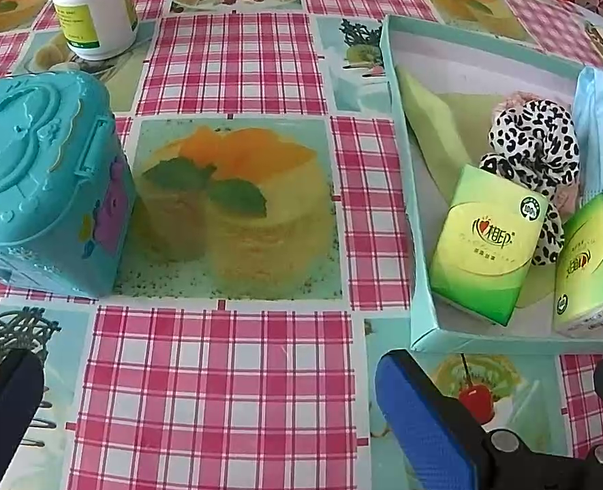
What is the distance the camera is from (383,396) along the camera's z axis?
107 millimetres

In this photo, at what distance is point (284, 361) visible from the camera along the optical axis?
0.181 m

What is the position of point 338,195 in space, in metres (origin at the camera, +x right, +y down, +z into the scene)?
(0.021, -0.026, 0.225)

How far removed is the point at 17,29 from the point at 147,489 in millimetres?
381

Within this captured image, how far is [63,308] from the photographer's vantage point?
0.590 feet

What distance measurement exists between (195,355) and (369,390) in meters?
0.079

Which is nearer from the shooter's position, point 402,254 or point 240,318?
point 240,318

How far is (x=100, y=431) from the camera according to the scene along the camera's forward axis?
15.3cm

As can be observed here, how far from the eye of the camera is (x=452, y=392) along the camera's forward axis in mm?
181

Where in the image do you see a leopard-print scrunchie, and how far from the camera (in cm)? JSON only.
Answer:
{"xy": [533, 140], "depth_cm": 19.0}

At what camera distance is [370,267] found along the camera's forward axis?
20.9cm

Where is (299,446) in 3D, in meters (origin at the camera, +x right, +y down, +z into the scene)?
(0.002, 0.084, 0.162)

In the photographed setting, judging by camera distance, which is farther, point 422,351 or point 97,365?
point 422,351

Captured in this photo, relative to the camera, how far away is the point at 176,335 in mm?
181

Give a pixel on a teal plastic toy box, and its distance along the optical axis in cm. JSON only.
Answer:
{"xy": [25, 185], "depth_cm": 11.4}

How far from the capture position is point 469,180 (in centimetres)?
18.4

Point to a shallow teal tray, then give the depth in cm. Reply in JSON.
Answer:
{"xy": [424, 314], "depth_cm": 17.2}

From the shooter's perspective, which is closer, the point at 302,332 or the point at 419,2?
the point at 302,332

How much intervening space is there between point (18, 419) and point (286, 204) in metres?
0.167

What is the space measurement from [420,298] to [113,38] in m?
0.263
